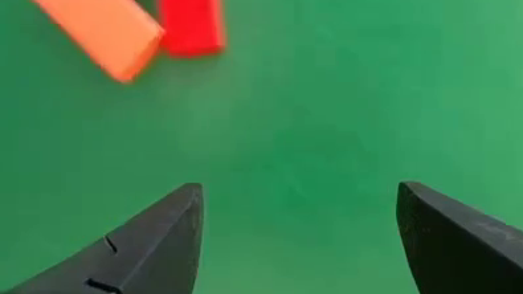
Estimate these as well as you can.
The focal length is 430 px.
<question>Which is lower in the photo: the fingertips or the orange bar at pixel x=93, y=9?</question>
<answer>the fingertips</answer>
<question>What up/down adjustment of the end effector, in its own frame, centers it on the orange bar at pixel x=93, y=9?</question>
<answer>0.036 m up</answer>
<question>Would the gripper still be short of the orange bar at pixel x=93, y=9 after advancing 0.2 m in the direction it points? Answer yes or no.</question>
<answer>no</answer>
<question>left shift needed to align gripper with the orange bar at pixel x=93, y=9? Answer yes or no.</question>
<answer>yes</answer>
